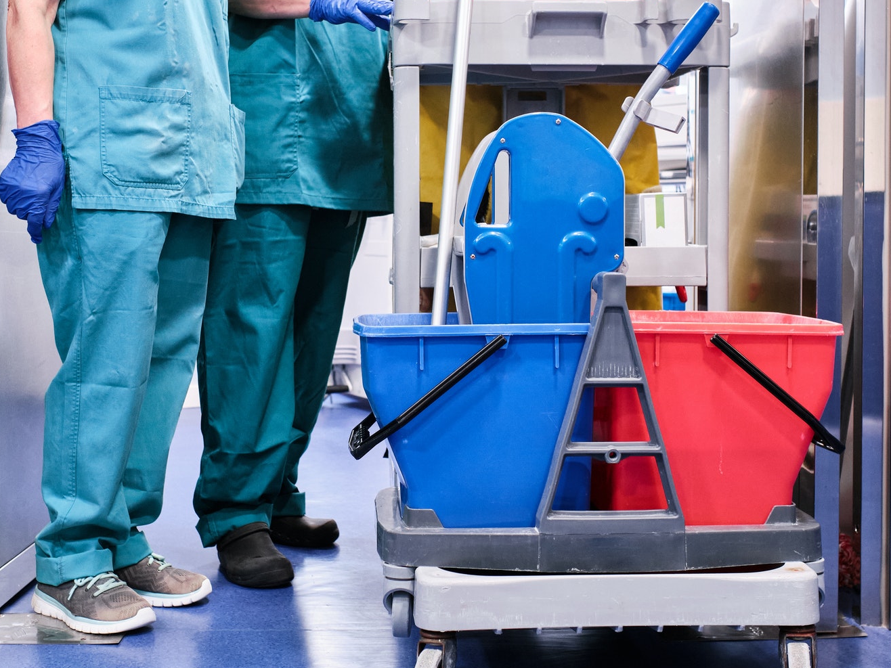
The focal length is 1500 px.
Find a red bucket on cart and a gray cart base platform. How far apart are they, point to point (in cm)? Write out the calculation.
Red bucket on cart: pixel (715, 413), depth ≈ 192.3 cm
Gray cart base platform: pixel (587, 545), depth ≈ 189.2 cm
Offset across the image ≈ 23.5 cm
Depth offset = 192.3 - 189.2 = 3.1 cm
Straight-line distance = √(offset across the image² + depth offset²) = √(23.5² + 3.1²) = 23.7 cm
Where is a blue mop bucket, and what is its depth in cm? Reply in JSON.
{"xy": [474, 413], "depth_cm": 189.5}
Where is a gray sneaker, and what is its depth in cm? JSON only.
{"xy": [93, 604], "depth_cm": 222.7}
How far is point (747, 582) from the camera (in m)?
1.877
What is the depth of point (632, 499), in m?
1.971
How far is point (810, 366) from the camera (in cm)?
191.2
